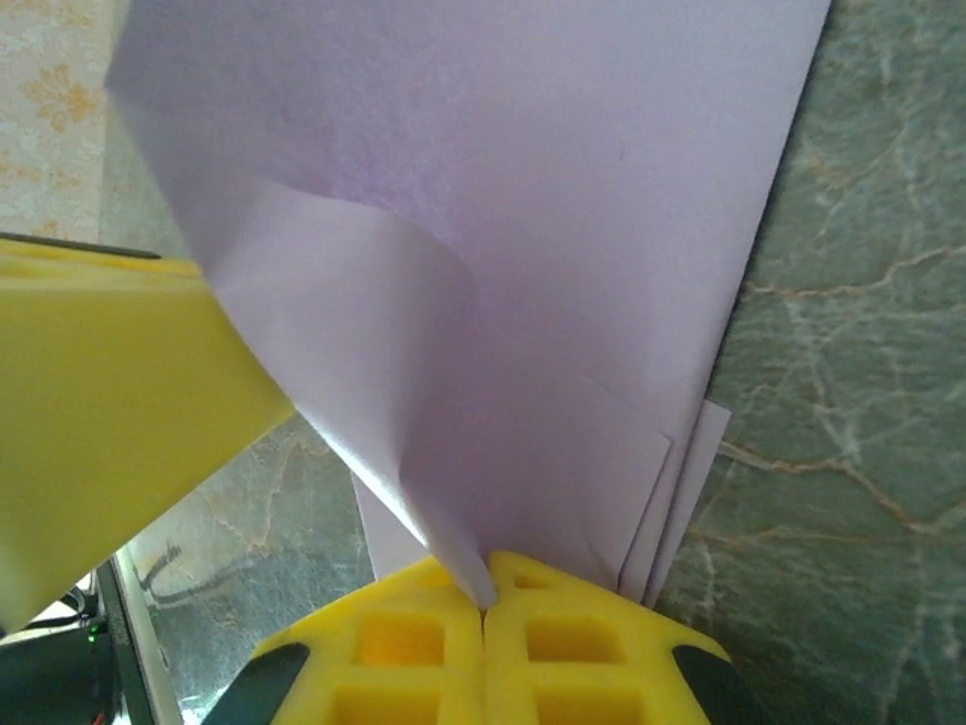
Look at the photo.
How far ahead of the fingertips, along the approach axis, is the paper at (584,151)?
About 23 mm

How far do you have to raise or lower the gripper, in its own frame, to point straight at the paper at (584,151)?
Up 62 mm

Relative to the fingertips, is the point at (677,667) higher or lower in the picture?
Lower

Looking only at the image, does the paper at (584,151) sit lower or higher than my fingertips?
Higher

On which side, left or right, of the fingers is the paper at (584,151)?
Right

